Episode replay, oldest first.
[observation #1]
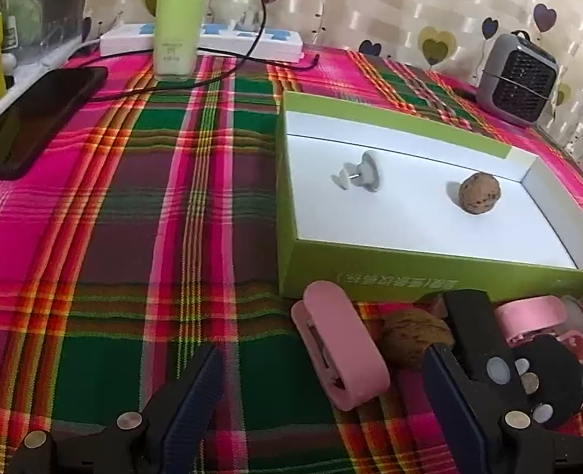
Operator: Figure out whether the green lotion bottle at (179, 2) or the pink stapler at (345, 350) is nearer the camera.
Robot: pink stapler
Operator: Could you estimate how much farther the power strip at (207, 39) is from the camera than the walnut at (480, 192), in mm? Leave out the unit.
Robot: 145
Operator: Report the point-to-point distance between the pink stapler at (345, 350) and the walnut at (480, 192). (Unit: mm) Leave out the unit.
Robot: 165
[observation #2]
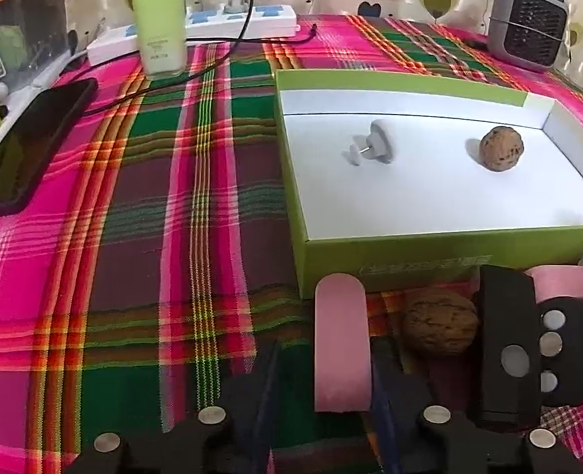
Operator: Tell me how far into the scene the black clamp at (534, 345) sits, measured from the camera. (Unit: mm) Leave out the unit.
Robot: 104
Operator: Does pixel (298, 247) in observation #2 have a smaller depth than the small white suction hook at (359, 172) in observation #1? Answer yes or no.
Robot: Yes.
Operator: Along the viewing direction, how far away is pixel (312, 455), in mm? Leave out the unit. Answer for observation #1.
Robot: 106
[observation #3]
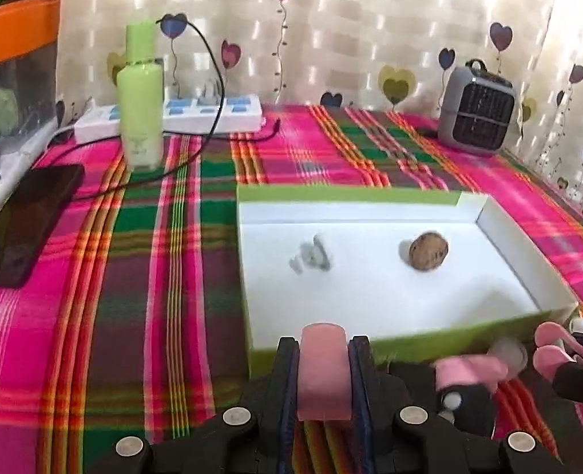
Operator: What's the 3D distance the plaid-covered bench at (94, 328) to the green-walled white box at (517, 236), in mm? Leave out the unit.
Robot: 339
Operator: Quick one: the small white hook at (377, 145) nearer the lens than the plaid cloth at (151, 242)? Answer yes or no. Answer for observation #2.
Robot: No.
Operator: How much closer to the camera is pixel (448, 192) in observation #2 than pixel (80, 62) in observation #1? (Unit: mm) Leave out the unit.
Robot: 153
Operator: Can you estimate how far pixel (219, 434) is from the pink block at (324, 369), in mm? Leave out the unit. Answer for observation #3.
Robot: 47
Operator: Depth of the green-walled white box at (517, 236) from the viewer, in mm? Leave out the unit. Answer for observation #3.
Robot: 266
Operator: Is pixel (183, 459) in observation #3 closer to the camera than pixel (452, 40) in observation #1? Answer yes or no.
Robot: Yes.
